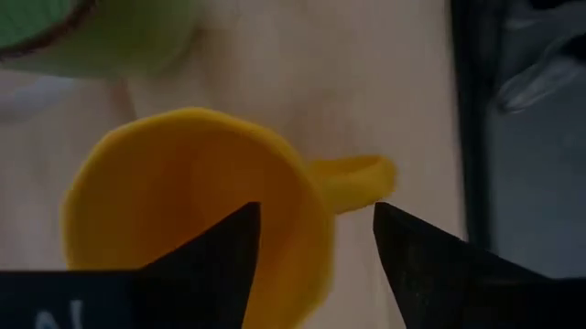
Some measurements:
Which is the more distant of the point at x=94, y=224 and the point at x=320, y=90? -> Comparing the point at x=320, y=90 and the point at x=94, y=224, the more distant object is the point at x=320, y=90.
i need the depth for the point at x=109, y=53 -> The depth of the point at x=109, y=53 is 10.8 cm.
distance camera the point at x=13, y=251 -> The point at x=13, y=251 lies at roughly 20.1 cm from the camera.
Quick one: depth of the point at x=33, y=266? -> The range from the camera to the point at x=33, y=266 is 20.3 cm.
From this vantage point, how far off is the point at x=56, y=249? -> In this image, the depth of the point at x=56, y=249 is roughly 20.2 cm.
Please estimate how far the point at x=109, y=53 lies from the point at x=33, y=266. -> Taking depth into account, the point at x=109, y=53 and the point at x=33, y=266 are 18.4 cm apart.
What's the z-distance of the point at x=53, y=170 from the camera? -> Looking through the camera, the point at x=53, y=170 is about 19.4 cm away.
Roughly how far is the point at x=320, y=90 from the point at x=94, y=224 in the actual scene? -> A straight line from the point at x=320, y=90 to the point at x=94, y=224 would be 14.2 cm long.
